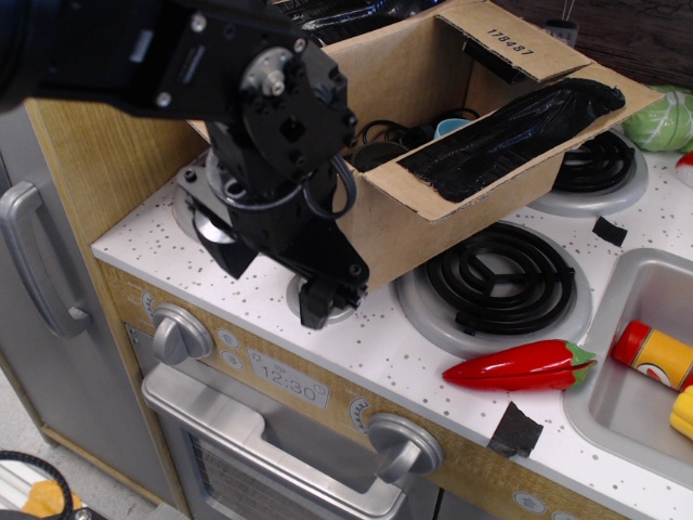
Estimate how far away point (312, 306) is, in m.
0.306
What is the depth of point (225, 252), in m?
0.339
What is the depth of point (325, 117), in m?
0.222
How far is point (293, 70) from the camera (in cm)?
19.2
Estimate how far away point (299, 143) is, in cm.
22.3
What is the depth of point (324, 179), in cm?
28.6
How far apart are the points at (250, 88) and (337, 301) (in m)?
0.144
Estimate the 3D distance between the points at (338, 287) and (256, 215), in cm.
5.5
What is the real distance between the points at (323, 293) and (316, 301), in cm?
0.5
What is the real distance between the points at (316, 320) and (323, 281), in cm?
3.0
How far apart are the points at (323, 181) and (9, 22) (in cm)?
17.3
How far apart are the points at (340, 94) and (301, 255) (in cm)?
8.0
